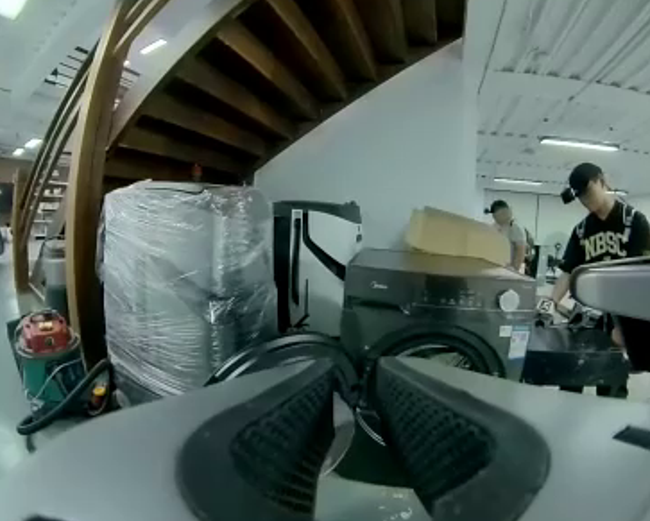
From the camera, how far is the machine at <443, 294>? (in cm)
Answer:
Approximately 72.7 cm.
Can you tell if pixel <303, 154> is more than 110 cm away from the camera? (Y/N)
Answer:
Y
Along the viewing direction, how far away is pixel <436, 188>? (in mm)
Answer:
It's roughly 1791 mm from the lens.
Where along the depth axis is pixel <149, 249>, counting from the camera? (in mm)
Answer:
909 mm or so.
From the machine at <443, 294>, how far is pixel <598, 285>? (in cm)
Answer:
Estimated: 63.2 cm.
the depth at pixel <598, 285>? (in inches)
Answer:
Depth: 4.8 in.
